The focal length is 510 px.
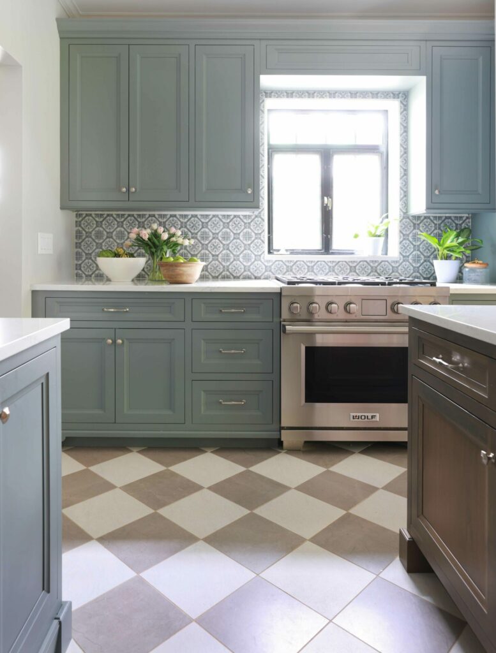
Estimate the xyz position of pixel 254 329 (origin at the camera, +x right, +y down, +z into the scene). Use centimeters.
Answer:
(4, 2, 281)

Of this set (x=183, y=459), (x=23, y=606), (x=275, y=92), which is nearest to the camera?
(x=23, y=606)

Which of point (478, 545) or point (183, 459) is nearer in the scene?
point (478, 545)

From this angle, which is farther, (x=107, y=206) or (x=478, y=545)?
(x=107, y=206)

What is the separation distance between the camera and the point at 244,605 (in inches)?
60.2

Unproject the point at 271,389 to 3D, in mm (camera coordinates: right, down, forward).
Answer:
(132, 352, 2842)

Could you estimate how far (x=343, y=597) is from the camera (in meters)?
1.57

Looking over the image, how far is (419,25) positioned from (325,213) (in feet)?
4.05

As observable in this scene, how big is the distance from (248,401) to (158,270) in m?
0.98

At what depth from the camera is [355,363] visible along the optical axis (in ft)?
9.20

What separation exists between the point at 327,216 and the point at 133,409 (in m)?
1.88

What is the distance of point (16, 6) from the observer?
246 centimetres

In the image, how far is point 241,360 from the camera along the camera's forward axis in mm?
2832

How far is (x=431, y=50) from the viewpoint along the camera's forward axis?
3.06m

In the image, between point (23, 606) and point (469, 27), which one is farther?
point (469, 27)

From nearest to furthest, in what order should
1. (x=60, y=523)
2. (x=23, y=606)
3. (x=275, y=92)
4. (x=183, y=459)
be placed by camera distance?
1. (x=23, y=606)
2. (x=60, y=523)
3. (x=183, y=459)
4. (x=275, y=92)

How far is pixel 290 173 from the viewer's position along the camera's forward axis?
3559 millimetres

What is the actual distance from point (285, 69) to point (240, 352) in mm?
1729

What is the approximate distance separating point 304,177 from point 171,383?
175 centimetres

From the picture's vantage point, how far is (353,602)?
1.54m

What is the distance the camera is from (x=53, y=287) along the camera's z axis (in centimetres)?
275

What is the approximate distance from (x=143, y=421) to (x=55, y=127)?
1805 millimetres

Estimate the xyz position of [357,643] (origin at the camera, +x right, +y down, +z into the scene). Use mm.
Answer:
(295, 857, 1371)
